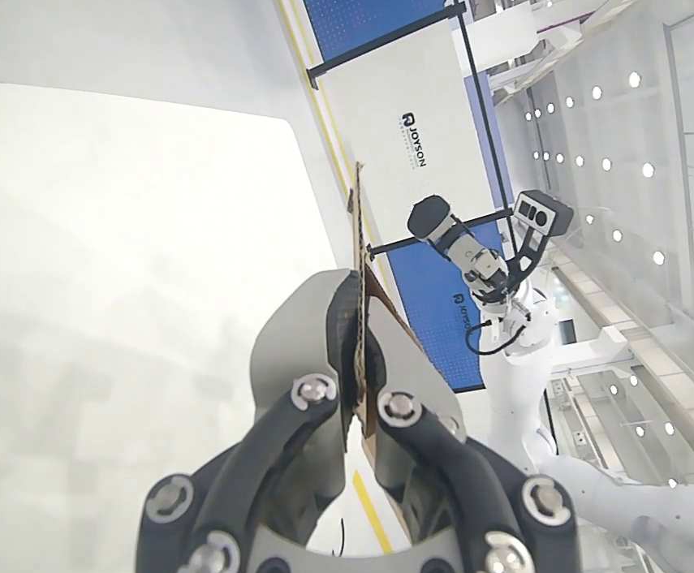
(1) Next: the surface at (409, 63) or the carton at (360, 323), which is closer to the camera? Use a full sentence.
Solution: Of the surface at (409, 63) and the carton at (360, 323), the camera is closer to the carton at (360, 323).
(2) Tell me the distance from the camera to the surface at (407, 128). Answer in meters. Use a full sentence.
Solution: The camera sees the surface at (407, 128) at a depth of 2.92 m.
(3) Please report how much more distance separates the camera from the surface at (605, 247) than from the surface at (505, 355). Answer in meters. Use a full sentence.
Solution: How much farther the surface at (605, 247) is than the surface at (505, 355) from the camera: 5.72 m.
